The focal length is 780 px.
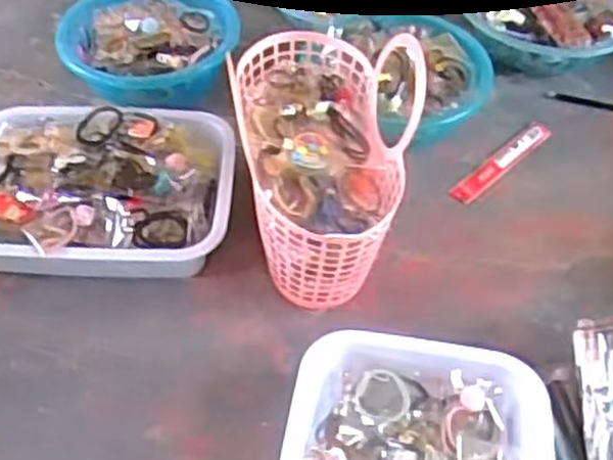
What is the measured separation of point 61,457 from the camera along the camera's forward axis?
0.703 meters

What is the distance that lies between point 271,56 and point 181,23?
202mm

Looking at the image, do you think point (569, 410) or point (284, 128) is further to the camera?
point (284, 128)

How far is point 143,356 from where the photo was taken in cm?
76.1

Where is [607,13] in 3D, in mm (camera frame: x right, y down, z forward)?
(391, -281, 1038)

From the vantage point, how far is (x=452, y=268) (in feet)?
2.813

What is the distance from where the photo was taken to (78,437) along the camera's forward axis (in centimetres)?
71.5

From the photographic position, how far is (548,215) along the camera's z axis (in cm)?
90.1

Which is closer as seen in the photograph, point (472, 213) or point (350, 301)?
point (350, 301)

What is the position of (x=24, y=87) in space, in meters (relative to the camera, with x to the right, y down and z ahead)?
(-0.372, -0.188, 1.018)

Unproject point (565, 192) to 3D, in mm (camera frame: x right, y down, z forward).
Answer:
(299, -43, 920)

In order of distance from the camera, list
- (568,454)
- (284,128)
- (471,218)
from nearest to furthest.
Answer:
(568,454) → (284,128) → (471,218)

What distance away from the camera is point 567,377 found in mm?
714

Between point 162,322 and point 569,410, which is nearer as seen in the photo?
point 569,410

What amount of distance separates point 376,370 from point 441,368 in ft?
0.194

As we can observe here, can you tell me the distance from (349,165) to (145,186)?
0.684 feet

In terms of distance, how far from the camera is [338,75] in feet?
2.749

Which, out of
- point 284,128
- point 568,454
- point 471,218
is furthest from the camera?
point 471,218

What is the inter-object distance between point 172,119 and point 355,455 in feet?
1.395

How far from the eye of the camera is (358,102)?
2.696 ft

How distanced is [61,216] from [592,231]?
0.571 metres

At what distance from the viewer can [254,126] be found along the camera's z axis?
0.778 m

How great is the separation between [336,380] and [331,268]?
0.100 m
